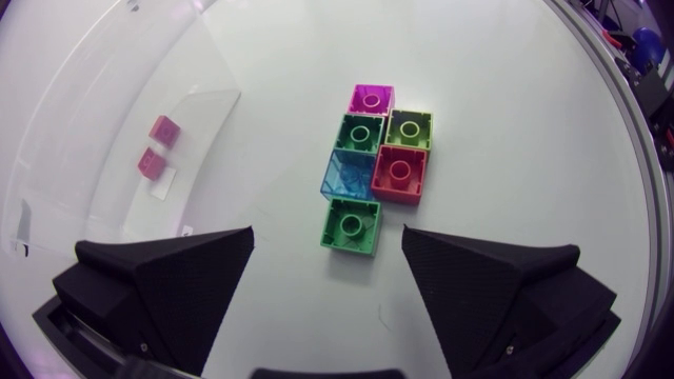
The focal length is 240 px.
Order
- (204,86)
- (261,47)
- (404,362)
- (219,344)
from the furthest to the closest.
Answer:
1. (261,47)
2. (204,86)
3. (219,344)
4. (404,362)

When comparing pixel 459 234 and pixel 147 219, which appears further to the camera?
pixel 147 219

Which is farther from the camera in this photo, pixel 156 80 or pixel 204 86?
pixel 204 86

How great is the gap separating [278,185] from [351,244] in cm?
8.1

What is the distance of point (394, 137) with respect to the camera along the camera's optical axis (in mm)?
165

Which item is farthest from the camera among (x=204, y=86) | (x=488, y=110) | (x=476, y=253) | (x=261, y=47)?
(x=261, y=47)

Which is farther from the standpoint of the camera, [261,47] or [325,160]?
[261,47]

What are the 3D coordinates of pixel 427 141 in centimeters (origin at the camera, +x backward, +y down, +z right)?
(-15.2, -2.1, 6.8)

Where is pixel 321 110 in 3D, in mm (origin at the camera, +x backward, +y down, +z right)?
(-215, -57, -5)

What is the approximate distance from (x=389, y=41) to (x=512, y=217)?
0.216m

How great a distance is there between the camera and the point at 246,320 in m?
0.150

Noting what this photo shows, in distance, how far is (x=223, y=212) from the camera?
19.7 centimetres

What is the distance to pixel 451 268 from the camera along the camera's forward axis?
2.55 inches

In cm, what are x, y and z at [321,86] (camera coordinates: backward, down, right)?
(-22.9, -8.5, -0.5)

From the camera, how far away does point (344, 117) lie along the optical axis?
175mm

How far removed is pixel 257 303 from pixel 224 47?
0.389m

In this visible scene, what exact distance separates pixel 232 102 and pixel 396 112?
19.0cm

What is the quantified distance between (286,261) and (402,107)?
154 millimetres

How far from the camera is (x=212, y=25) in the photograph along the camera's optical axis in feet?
1.453

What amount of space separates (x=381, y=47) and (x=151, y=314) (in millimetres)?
277

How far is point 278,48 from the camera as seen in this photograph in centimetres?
28.7

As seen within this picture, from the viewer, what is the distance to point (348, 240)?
0.145 meters

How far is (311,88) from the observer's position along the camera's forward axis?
232mm
